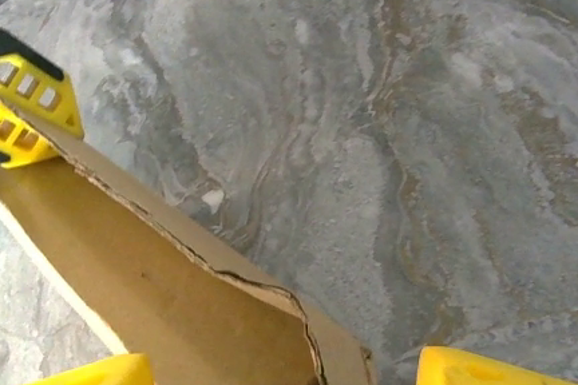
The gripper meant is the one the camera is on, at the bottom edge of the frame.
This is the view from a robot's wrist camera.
Using the gripper's own axes, the move from the fingertips to the cardboard near (265, 384) is one centimetre left, five centimetres down and four centimetres forward.
